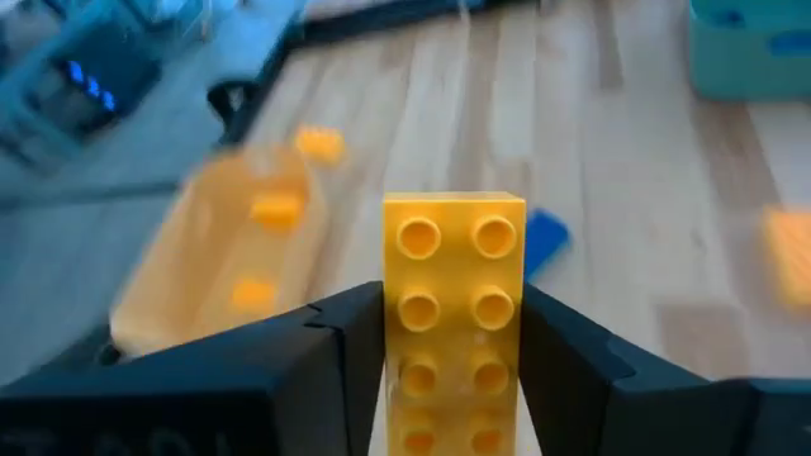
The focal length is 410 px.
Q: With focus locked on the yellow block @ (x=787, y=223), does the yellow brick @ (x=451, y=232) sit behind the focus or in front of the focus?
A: in front of the focus
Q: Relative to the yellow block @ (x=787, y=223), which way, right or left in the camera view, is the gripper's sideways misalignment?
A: left
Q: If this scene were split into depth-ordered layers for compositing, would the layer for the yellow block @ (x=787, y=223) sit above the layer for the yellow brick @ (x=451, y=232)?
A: no
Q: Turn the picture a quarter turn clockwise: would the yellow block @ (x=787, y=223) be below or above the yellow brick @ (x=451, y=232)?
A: below
